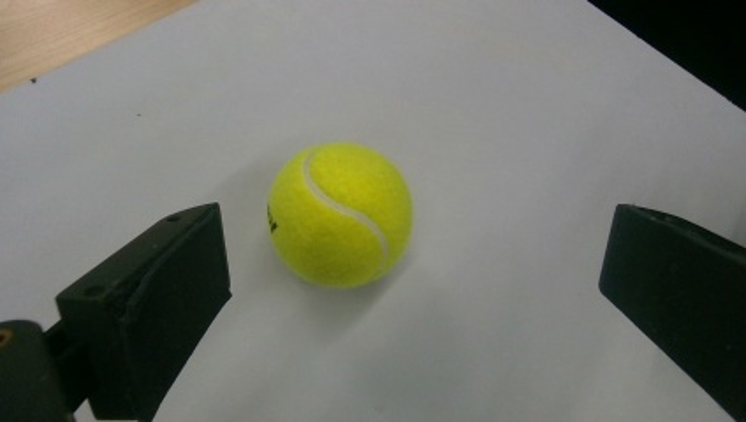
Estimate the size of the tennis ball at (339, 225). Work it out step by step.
True size ≈ 6.0 cm
Edges: (339, 143), (339, 285)
Size in the image = 285 - 143 = 142 px
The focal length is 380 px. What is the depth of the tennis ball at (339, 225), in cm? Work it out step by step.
Depth = focal length · true size / size in the image = 380 · 6.0 / 142 = 16.1 cm
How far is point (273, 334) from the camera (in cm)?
18.2
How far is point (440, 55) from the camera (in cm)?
28.3
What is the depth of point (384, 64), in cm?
26.7
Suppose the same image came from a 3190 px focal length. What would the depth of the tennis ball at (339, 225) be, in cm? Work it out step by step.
Depth = focal length · true size / size in the image = 3190 · 6.0 / 142 = 134.8 cm
